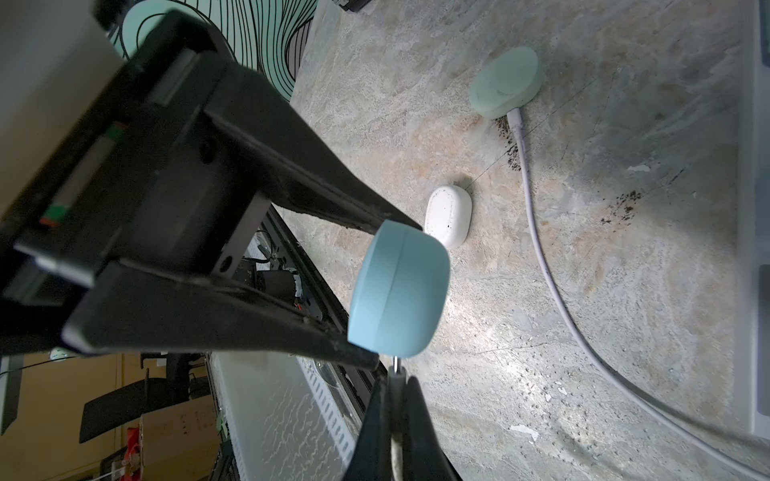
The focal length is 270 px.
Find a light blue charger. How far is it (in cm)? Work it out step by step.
Position in the image: (402, 284)
Edge pixels: (381, 353), (419, 230)
Apparent size = sqrt((419 - 381)**2 + (353 - 230)**2) = 129 px
Real size ~ 3.7 cm
Depth = focal length * real size / apparent size = 270 * 3.7 / 129 = 7.7 cm
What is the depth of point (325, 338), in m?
0.087
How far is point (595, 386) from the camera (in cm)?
19.3
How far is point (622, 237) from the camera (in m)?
0.189
